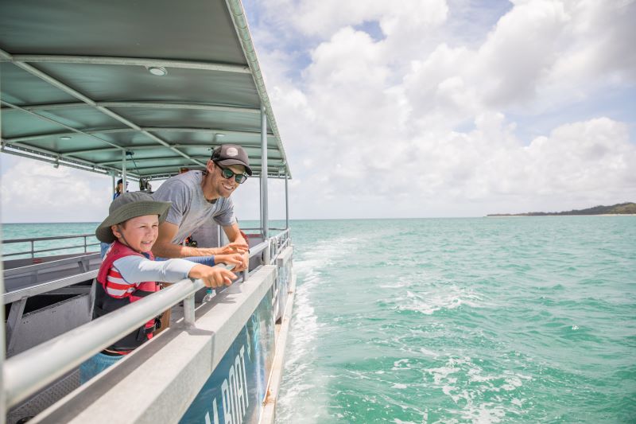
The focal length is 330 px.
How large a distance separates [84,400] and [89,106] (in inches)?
199

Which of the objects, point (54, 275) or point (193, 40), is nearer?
point (193, 40)

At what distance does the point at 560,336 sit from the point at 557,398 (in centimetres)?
342

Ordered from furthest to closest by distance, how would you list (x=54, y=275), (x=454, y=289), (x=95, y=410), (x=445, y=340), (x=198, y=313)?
(x=454, y=289) > (x=445, y=340) > (x=54, y=275) > (x=198, y=313) > (x=95, y=410)

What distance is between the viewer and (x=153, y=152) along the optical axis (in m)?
8.23

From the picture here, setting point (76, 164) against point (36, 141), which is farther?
point (76, 164)

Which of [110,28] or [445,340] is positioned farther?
[445,340]

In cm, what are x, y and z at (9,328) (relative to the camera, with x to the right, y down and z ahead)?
(-313, 118, 336)

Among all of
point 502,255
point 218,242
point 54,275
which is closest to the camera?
point 54,275

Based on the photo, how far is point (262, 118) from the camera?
4.89 metres

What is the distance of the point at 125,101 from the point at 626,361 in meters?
10.5

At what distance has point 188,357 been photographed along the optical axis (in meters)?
1.62

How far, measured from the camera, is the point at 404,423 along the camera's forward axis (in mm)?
4789

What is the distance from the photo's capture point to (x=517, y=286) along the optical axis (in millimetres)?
13531

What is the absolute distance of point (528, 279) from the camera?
595 inches

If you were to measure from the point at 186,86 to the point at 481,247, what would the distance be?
32566 millimetres

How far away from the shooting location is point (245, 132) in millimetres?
6387

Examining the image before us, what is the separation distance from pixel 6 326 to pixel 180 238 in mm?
2069

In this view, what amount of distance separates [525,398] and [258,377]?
4.63 metres

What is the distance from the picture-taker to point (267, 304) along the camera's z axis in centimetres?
426

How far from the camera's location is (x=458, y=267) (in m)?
18.7

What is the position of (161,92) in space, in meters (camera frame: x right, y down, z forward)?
(-2.16, -1.65, 4.57)

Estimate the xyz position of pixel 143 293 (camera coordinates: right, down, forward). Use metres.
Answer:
(-1.07, 0.50, 2.04)
